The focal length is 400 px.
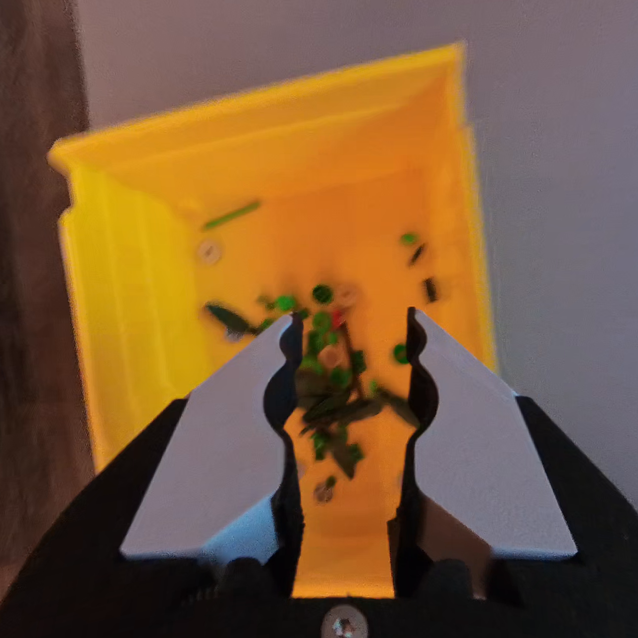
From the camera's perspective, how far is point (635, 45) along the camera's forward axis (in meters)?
0.24

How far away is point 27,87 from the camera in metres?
1.27

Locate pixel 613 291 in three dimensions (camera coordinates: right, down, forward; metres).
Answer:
(0.194, -0.017, 0.247)

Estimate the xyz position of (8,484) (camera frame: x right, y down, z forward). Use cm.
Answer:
(-94.1, 51.8, 129.3)

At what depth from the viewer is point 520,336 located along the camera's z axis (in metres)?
0.26

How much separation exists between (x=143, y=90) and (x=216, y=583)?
14.51 inches

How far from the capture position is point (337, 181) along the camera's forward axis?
28.7 centimetres

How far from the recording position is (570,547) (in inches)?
2.22

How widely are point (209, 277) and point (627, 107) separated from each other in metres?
0.30

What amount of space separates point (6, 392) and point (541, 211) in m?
1.52

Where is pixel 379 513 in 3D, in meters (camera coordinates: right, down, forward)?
(0.046, 0.146, 0.283)

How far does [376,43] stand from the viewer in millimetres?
290

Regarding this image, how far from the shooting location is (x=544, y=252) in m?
0.26

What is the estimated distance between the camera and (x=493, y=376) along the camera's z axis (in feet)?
0.31

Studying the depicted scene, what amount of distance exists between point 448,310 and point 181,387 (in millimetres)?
194

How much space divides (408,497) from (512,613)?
1.05 inches

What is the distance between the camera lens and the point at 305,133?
22.8 cm
